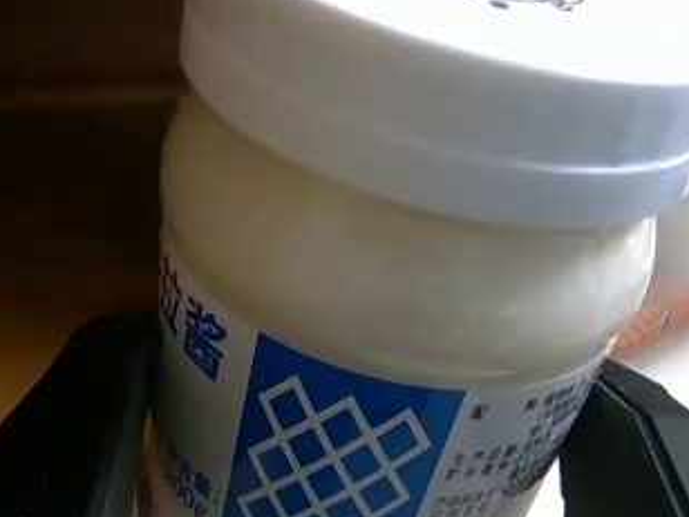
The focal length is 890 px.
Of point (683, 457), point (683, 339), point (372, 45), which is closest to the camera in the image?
point (372, 45)

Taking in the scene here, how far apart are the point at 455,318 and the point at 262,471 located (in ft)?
0.089

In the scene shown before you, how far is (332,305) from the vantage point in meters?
0.073

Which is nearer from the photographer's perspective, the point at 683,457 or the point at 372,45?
the point at 372,45

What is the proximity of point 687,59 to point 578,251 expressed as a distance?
0.017 metres

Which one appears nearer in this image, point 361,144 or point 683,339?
point 361,144

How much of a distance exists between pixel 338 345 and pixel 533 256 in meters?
0.018

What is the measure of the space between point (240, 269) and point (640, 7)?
4.3 cm

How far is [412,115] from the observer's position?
0.210 ft

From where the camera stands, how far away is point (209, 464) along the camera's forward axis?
0.091m

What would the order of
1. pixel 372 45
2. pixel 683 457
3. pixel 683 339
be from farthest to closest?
pixel 683 339 > pixel 683 457 > pixel 372 45

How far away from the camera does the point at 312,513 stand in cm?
8.7

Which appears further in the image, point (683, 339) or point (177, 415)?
point (683, 339)

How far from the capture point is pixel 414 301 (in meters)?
0.073

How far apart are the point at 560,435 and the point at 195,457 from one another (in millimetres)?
38

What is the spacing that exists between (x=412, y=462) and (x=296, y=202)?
0.027 meters

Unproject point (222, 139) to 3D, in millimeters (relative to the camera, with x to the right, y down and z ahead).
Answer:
(-11, -10, 76)

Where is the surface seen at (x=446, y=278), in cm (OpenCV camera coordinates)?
(0.8, 0.2, 7.2)

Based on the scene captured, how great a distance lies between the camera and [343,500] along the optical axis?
85 millimetres

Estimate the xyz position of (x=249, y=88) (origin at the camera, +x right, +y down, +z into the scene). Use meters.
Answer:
(-0.008, -0.013, 0.070)

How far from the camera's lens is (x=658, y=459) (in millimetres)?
87

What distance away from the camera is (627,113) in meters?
0.065

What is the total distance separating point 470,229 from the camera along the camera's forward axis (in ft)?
0.232
